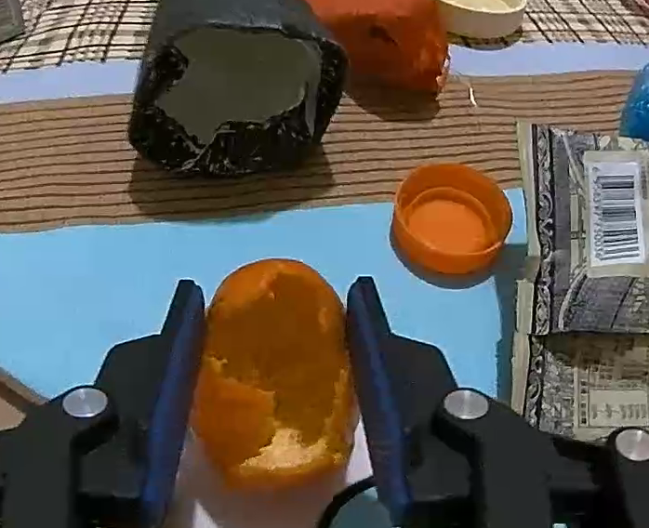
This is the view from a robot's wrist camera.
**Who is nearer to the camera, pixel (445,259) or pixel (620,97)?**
Pixel (445,259)

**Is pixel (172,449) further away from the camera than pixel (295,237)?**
Nope

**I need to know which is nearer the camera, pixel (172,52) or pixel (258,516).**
Pixel (258,516)

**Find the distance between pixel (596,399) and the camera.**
Roughly 0.150 metres

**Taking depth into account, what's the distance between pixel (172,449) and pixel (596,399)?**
Roughly 0.122 metres

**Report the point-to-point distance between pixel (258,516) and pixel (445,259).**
Roughly 0.095 metres

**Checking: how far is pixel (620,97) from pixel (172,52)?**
Roughly 0.212 metres

